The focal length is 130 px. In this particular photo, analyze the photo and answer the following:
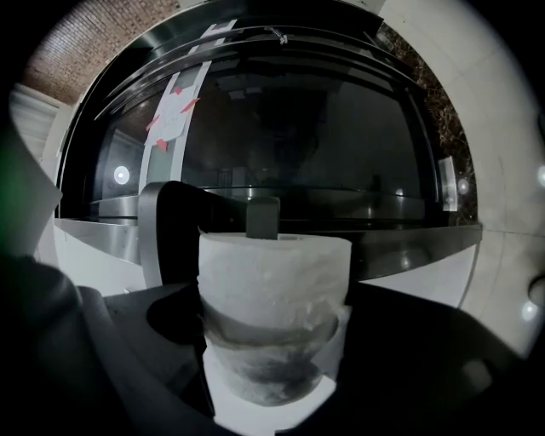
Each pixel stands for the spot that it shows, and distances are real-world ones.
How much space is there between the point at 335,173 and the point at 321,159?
2.40 inches

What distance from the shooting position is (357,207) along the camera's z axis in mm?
352

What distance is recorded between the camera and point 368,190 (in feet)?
1.155

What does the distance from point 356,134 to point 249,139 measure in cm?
36.3

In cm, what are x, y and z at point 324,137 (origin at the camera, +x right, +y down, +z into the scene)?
(16.3, -25.8, 36.0)

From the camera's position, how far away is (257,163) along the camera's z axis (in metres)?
0.372

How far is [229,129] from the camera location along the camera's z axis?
1.227 ft

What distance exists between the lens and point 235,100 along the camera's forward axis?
36.9cm

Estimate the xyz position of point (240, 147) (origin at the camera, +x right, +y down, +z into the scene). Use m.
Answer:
(-0.105, -0.223, 0.374)

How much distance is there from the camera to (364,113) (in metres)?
0.347

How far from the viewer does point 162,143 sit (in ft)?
1.257

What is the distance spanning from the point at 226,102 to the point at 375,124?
56.9 cm

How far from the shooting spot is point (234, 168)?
37.5cm

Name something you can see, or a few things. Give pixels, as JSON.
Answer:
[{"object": "toilet paper roll", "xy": [272, 294]}]

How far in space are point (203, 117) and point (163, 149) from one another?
20.5 centimetres
